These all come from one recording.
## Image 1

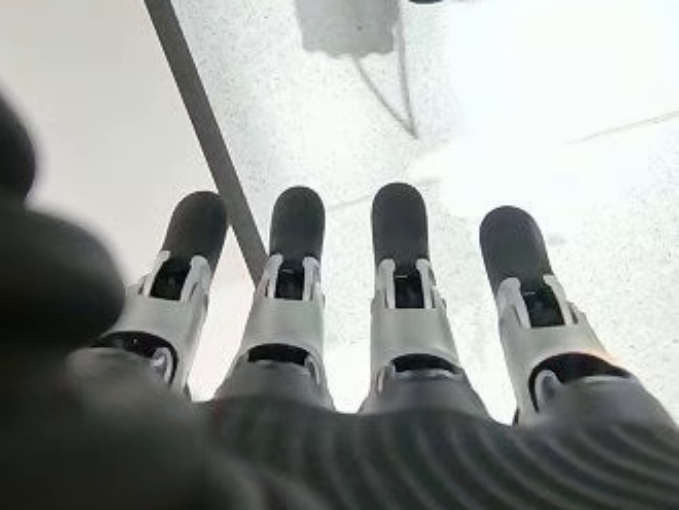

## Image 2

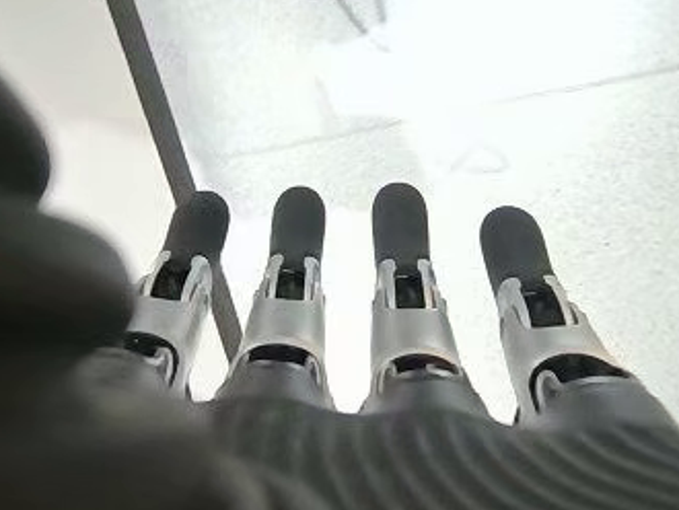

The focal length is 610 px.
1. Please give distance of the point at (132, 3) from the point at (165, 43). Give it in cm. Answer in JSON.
{"value_cm": 4.4}
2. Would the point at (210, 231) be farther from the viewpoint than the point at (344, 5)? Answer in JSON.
{"value": false}
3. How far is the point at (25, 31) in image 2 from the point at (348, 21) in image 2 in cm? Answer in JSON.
{"value_cm": 27.3}
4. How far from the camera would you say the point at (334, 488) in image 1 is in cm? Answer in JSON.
{"value_cm": 6.4}
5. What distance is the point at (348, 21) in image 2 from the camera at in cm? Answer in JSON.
{"value_cm": 53.4}
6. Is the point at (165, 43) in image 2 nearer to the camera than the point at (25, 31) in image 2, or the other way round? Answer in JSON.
{"value": "point at (25, 31) in image 2"}
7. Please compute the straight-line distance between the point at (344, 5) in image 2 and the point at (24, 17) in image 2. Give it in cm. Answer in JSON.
{"value_cm": 26.9}
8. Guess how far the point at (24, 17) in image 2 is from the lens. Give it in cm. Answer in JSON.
{"value_cm": 36.9}
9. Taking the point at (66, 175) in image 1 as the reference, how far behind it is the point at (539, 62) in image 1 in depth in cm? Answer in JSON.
{"value_cm": 18.1}
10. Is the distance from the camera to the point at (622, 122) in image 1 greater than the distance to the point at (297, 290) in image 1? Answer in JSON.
{"value": true}
